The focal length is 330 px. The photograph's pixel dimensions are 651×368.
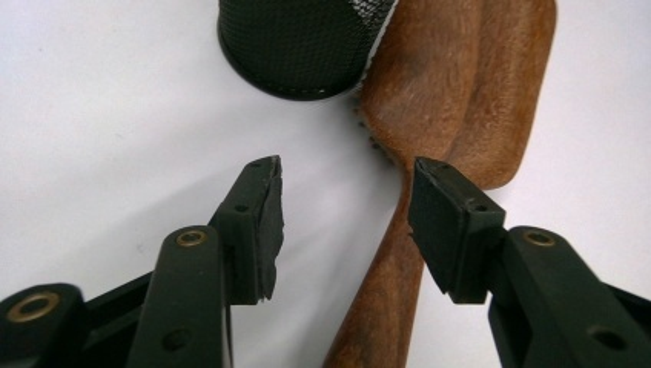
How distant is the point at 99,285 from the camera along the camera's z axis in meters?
0.126

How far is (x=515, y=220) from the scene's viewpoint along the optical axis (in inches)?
7.13

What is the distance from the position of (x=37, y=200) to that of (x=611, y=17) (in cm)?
39.5

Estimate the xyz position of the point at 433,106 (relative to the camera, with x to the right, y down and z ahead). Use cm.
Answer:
(4.6, -3.3, 14.2)

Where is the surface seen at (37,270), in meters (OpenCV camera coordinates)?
(-0.107, 0.032, 0.123)

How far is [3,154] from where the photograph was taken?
13.3cm

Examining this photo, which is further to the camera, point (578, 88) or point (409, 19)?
point (578, 88)

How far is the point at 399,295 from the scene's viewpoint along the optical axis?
0.127 meters

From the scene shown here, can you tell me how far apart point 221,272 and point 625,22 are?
36.5cm

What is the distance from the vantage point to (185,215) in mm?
142

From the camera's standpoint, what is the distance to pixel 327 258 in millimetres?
150

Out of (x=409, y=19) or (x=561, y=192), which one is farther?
(x=561, y=192)

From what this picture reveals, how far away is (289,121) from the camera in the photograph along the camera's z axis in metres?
0.168

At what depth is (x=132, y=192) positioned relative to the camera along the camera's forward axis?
0.140 meters

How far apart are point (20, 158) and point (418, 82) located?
6.60 inches

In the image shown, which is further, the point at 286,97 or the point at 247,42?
the point at 286,97

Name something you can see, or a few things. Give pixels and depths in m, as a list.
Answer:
- cup (300,46): 0.141 m
- handle (392,305): 0.125 m

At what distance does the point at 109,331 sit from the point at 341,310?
99 millimetres
